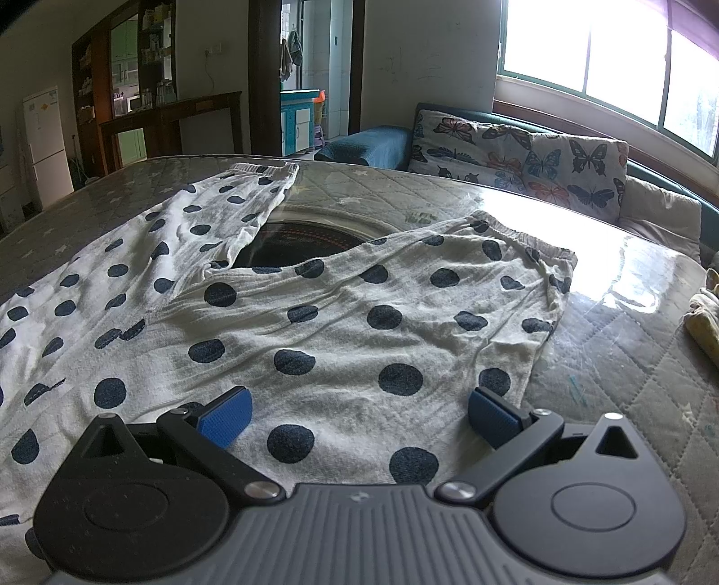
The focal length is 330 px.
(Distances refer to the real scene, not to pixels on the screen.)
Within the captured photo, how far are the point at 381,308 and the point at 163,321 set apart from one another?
14.2 cm

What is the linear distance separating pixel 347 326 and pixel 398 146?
4.885 feet

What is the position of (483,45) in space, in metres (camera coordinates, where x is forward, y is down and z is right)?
(1.337, -1.500, 0.694)

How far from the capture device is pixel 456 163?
1.44 m

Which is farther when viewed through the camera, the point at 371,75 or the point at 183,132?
the point at 183,132

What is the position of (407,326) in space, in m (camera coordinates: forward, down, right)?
(0.199, 0.008, 0.028)

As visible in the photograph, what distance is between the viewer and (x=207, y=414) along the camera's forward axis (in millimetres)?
93

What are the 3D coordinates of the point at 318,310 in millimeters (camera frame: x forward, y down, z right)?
(211, -2, -26)

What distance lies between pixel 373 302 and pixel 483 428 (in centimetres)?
11.6

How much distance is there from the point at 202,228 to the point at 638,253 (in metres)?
0.54

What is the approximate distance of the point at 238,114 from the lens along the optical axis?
211.0cm

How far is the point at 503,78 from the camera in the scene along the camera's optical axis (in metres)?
1.84

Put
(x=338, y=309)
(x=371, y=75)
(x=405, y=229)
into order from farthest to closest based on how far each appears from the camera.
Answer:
(x=371, y=75) > (x=405, y=229) > (x=338, y=309)

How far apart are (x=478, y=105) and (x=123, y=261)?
1943mm

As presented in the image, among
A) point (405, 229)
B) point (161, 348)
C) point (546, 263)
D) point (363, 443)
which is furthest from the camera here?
point (405, 229)

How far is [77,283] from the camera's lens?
22.1cm

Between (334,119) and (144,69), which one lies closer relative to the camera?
(144,69)

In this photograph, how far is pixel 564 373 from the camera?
0.17 metres

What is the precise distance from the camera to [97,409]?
0.13 meters

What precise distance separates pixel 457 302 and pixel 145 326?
0.21 meters

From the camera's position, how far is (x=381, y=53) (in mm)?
1556

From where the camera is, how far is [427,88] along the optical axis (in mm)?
1590

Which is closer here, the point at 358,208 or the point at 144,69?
the point at 358,208
